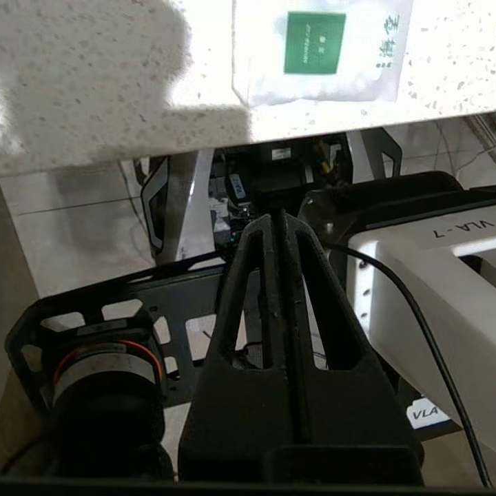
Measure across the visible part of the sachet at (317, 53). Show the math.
Physical span ≈ 9.3 cm
Opposite edges: (233, 53), (404, 53)
Span in the image = 404 − 233 = 171 px
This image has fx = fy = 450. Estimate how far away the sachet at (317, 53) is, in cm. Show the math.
Depth = focal length × physical span / span in the image = 450 × 9.3 / 171 = 24.5 cm
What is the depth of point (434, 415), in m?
0.521
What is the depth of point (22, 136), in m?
0.229
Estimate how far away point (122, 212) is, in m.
1.198
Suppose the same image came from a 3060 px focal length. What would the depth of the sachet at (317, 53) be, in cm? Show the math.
Depth = focal length × physical span / span in the image = 3060 × 9.3 / 171 = 166.4 cm
